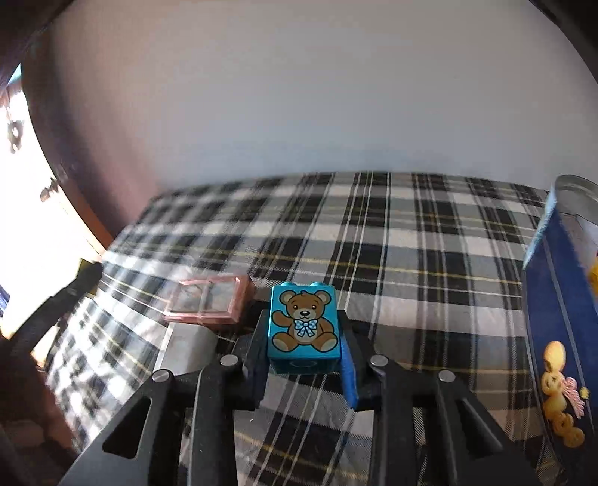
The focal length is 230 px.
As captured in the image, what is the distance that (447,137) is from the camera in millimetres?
196

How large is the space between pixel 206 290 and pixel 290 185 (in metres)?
0.175

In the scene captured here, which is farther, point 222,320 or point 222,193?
point 222,193

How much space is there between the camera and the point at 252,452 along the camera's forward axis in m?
0.094

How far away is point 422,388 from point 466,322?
8.0 cm

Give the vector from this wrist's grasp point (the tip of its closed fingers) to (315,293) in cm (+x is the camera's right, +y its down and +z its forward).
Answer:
(0.6, -1.8, -1.4)

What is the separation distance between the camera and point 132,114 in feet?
0.940

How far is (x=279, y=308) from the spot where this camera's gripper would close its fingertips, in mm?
25

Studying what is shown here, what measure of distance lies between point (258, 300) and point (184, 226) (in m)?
0.187

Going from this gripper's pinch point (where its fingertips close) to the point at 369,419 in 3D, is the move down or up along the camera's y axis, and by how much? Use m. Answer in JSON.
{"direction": "down", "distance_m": 0.049}

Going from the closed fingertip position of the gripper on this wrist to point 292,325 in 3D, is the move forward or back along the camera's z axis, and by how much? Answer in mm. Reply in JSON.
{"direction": "back", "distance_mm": 24}

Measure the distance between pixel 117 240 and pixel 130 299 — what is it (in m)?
0.229

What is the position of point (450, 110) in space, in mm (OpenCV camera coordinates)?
(161, -159, 172)

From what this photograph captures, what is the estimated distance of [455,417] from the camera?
45mm

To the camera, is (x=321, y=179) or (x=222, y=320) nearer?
(x=222, y=320)

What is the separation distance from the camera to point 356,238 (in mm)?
190

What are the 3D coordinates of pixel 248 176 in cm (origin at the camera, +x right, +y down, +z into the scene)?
(-8.0, -12.4, 33.1)

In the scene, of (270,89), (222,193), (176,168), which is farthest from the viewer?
(176,168)

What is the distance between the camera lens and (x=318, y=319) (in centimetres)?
10.7

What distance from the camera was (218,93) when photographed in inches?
9.39

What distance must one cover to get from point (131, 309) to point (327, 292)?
221mm

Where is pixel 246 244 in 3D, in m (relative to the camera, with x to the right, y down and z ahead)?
(-0.053, -0.013, 0.221)

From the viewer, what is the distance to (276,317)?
0.352 feet

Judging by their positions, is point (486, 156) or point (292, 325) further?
point (486, 156)

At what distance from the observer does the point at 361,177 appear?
0.258 metres

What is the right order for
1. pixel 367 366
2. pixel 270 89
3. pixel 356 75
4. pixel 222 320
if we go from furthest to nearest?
pixel 270 89 > pixel 356 75 > pixel 222 320 > pixel 367 366

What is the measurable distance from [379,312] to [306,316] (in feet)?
0.189
